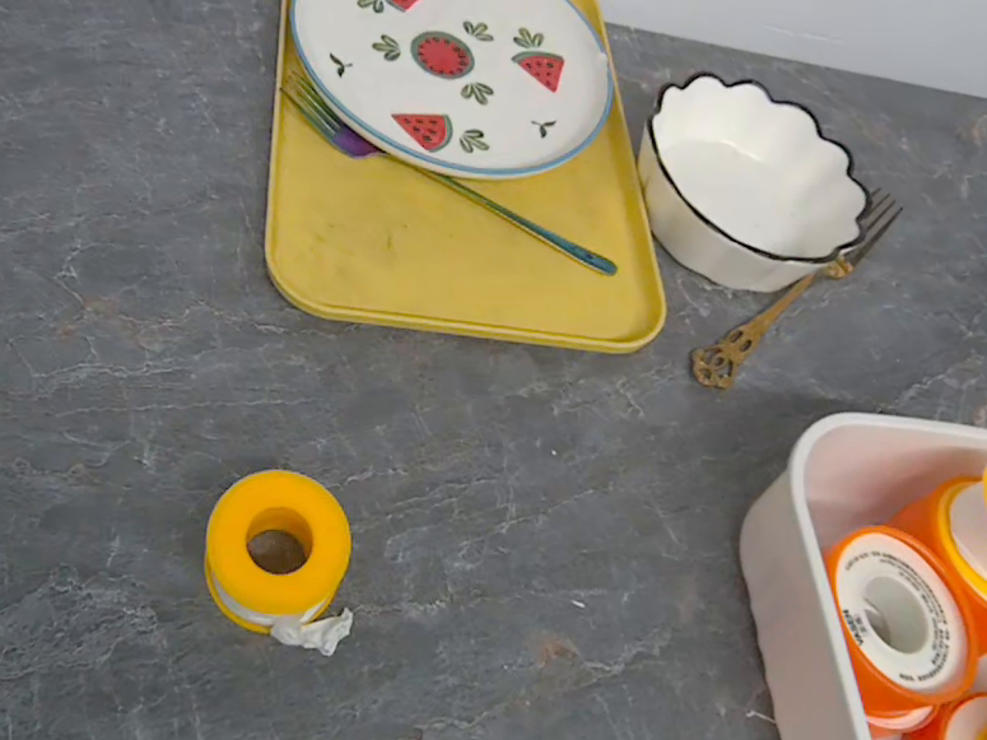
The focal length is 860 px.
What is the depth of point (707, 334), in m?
0.486
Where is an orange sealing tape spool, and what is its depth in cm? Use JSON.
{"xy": [908, 645], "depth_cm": 35.8}
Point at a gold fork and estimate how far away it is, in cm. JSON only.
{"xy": [722, 358], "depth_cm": 47.6}
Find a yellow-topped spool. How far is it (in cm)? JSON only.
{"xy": [280, 534], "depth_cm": 36.9}
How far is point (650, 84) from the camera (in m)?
0.598
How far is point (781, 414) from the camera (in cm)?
47.0
